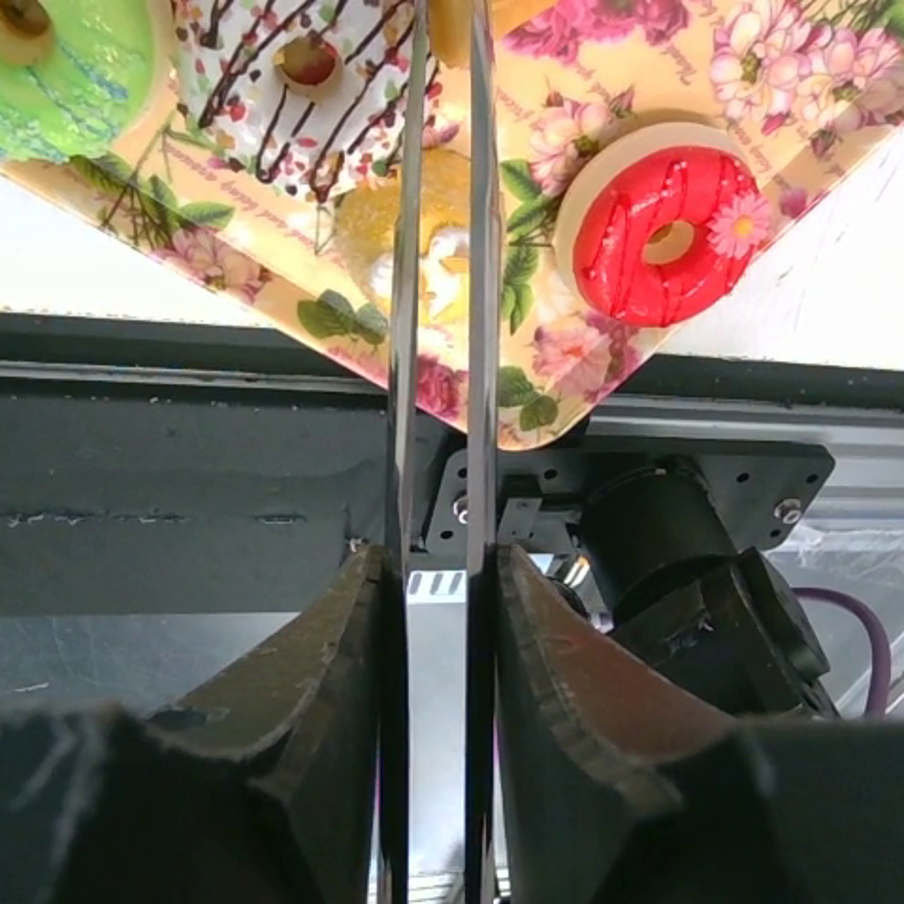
If the image's left-right axis were kept as is, which side of the green donut at (48, 112) would the red donut at (663, 225) be on: right or left?

Right

From the camera's view, does the red donut at (663, 225) add to the count of things on the gripper's right side?

Yes

Suppose you stand behind the camera facing the same way. Which shoulder, right or left, is the green donut at (48, 112) closer to?

Left

